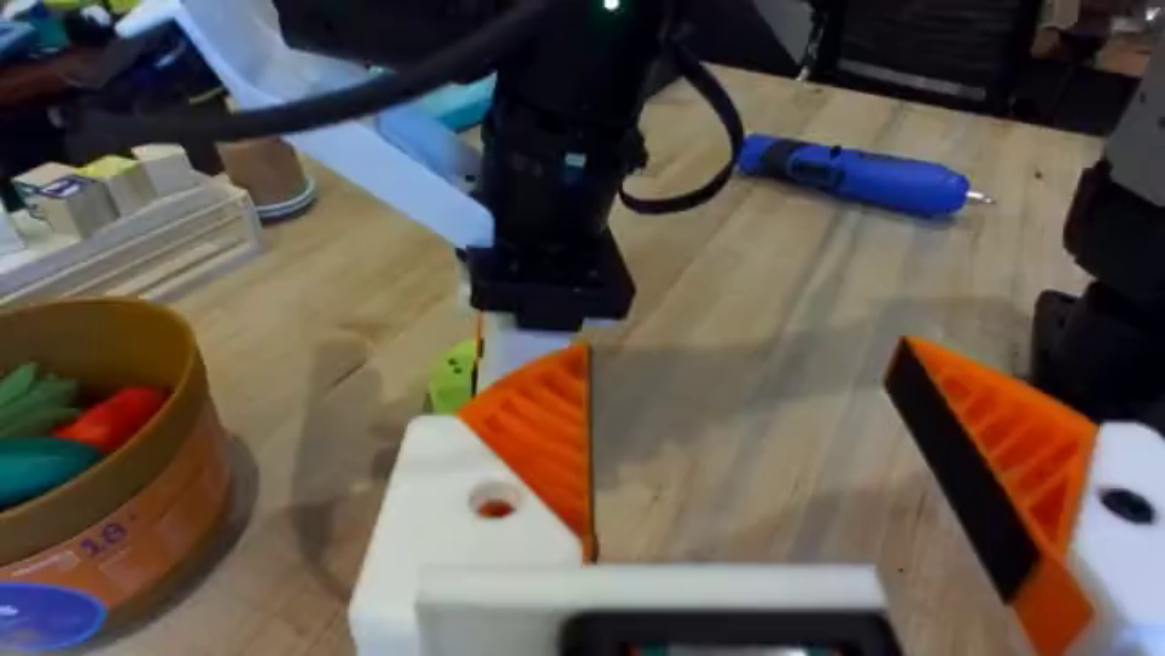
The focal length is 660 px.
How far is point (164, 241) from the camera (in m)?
0.484
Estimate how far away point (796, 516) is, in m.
0.348
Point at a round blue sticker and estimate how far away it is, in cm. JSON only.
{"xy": [50, 616], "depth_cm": 26.1}
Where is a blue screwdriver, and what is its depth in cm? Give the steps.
Pixel: (916, 188)
Opposite edges: (861, 201), (871, 154)
Apparent size = √((871 − 861)² + (201 − 154)²) = 48 px
True size ≈ 4.1 cm
Depth = focal length × true size / apparent size = 660 × 4.1 / 48 = 56.4 cm
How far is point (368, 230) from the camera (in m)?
0.564
